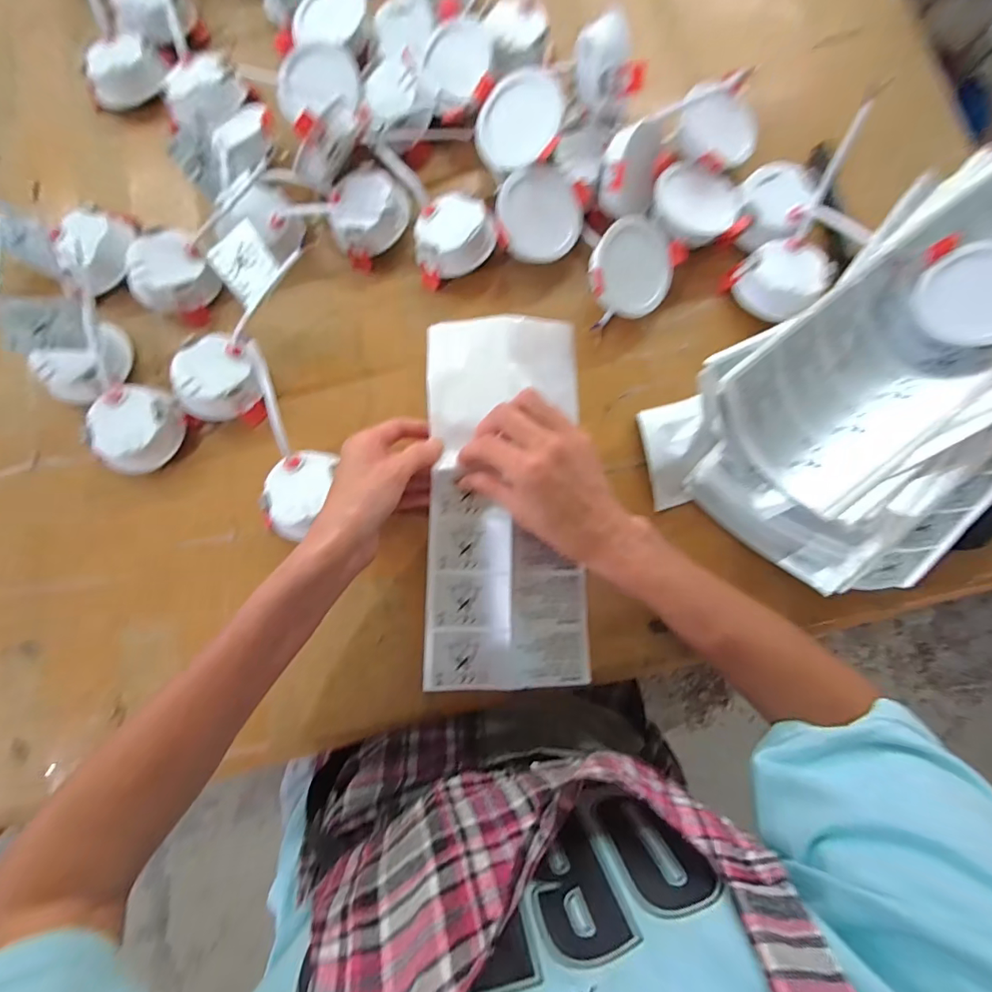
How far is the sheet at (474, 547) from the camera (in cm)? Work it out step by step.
Opposite edges: (507, 314), (507, 689)
True span ≈ 29.9 cm
Apparent span = 689 - 314 = 375 px
Focal length ≈ 470 px
Distance from the camera = focal length * true span / apparent span = 470 * 29.9 / 375 = 37.5 cm
